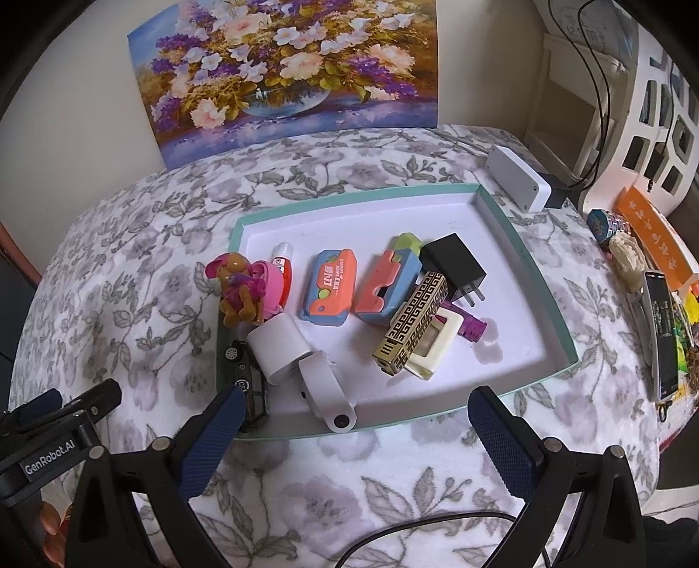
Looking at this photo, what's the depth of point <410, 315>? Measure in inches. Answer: 7.0 inches
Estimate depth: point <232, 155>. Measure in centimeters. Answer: 42.4 centimeters
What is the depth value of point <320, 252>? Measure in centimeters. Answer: 24.7 centimeters
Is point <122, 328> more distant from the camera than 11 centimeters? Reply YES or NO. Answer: YES
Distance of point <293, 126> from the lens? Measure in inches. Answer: 16.4 inches
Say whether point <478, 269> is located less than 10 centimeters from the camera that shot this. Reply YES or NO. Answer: NO
